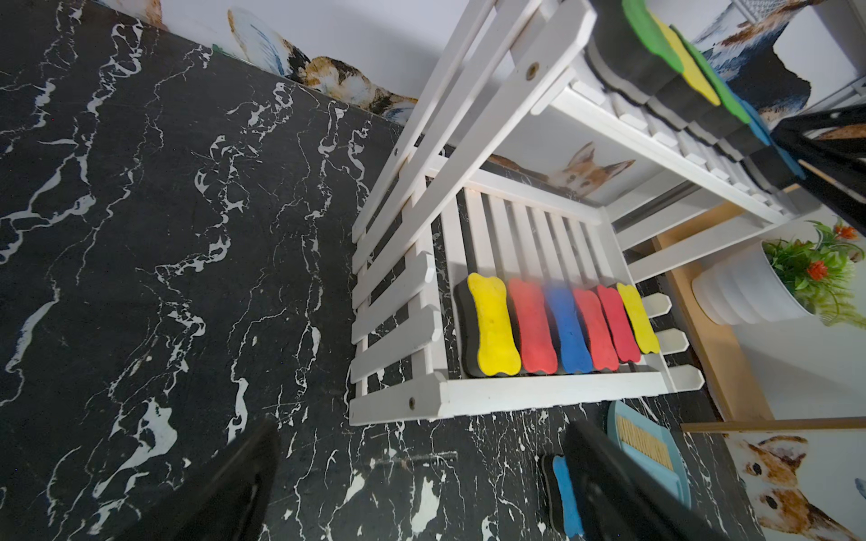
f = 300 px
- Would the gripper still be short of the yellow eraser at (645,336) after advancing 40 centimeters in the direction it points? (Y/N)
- N
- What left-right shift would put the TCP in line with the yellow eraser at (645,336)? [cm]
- right by 21.9 centimeters
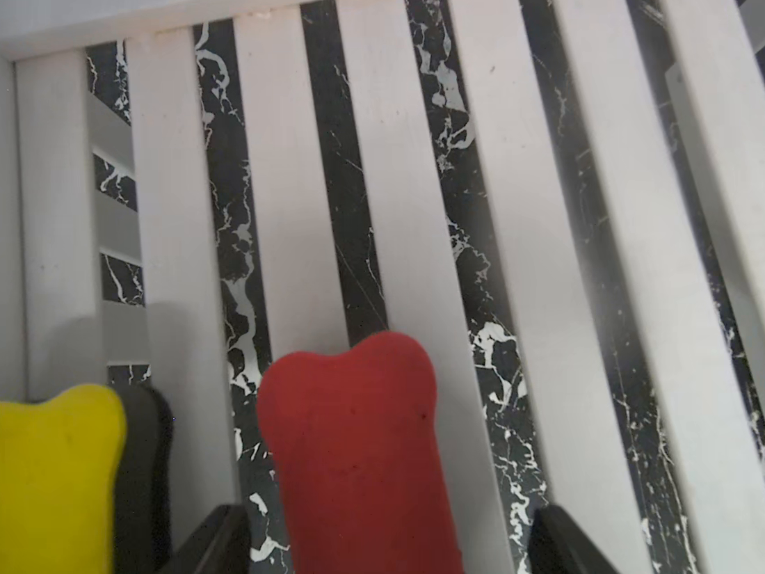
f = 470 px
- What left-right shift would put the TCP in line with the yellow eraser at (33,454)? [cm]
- left by 7.5 centimeters
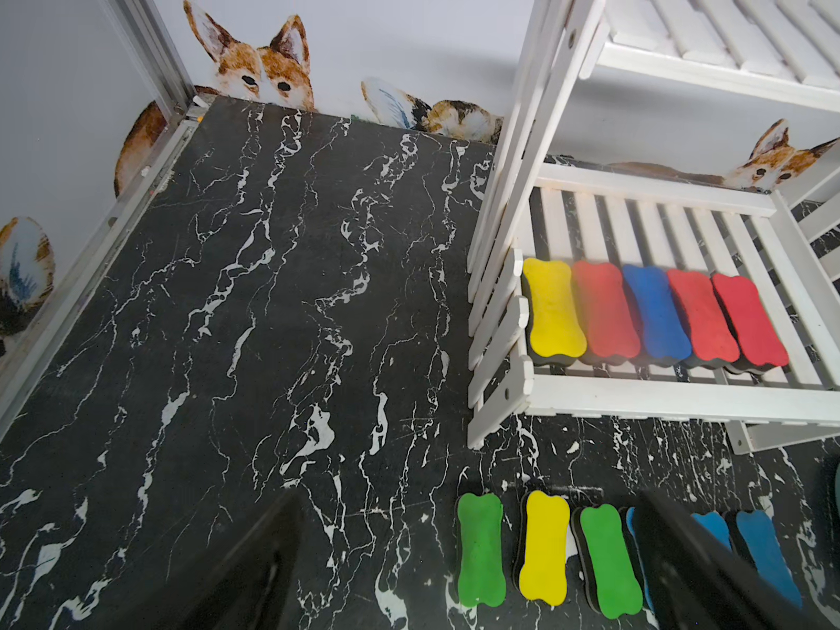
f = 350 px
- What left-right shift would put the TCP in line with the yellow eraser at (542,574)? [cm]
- right by 5.7 centimeters
